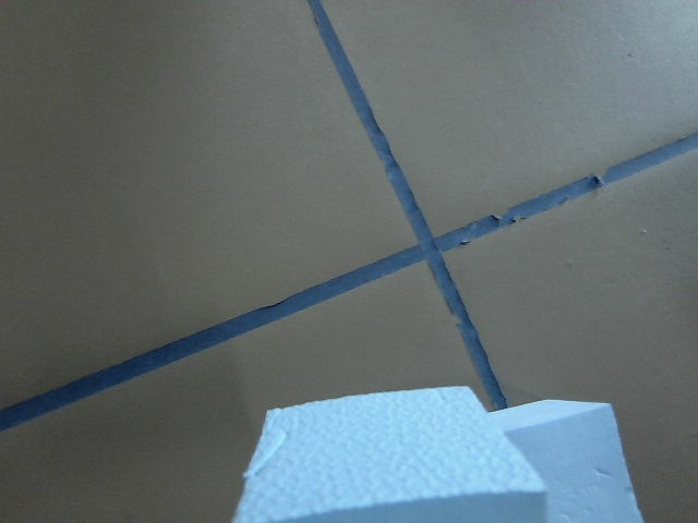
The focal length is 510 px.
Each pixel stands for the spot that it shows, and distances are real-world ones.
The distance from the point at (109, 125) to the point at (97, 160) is 1 inch.
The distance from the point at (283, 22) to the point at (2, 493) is 12 inches.
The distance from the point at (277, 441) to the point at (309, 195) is 7 inches.
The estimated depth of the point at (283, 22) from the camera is 13 inches.
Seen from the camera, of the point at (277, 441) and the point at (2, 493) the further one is the point at (2, 493).
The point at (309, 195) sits 12 inches from the camera.
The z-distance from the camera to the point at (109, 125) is 11 inches.
